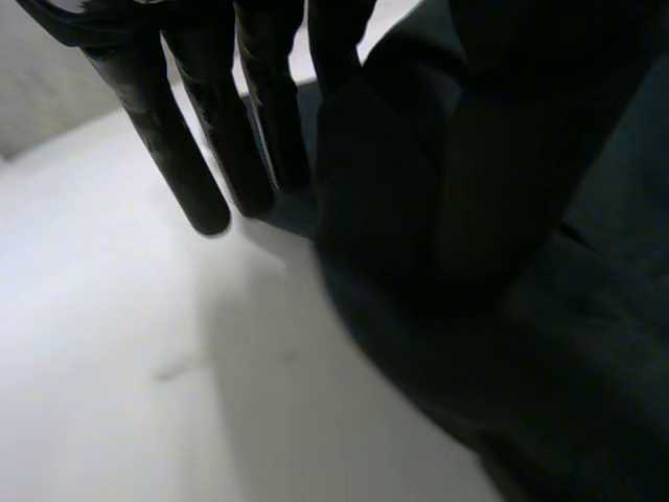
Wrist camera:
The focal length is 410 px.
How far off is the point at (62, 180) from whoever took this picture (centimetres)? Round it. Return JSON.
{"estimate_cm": 47}

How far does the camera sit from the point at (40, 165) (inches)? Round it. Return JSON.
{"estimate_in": 21}

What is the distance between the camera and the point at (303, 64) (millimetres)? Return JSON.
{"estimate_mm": 537}

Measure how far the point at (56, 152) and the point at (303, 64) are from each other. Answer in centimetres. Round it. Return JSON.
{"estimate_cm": 35}

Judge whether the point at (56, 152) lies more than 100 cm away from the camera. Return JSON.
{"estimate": false}

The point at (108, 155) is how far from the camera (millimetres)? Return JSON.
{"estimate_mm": 495}

